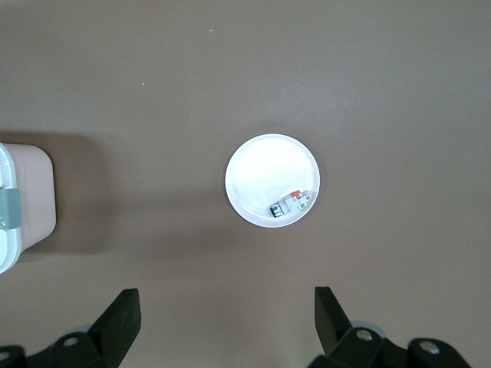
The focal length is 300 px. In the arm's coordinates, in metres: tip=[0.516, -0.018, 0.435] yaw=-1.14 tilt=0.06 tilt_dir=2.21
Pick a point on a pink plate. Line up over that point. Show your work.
Pink plate: pixel (253, 185)
Spot straight below the gripper: (253, 187)
Error right in the picture ≈ 0.000 m
Error up in the picture ≈ 0.005 m
Picture right, in the arm's axes = (cos(yaw), sin(yaw)) = (cos(-1.14), sin(-1.14)) = (0.418, -0.909)
Picture up, in the arm's axes = (-sin(yaw), cos(yaw)) = (0.909, 0.418)
Move = error right × picture right + error up × picture up = 0.000 × (0.418, -0.909) + 0.005 × (0.909, 0.418) = (0.005, 0.002) m
Goal = tip + move = (0.516, -0.018) + (0.005, 0.002) = (0.521, -0.016) m
Length of the move = √(0.005² + 0.002²) = 0.005 m
Lined up already (within 0.02 m)? 0.005 < 0.02, so yes
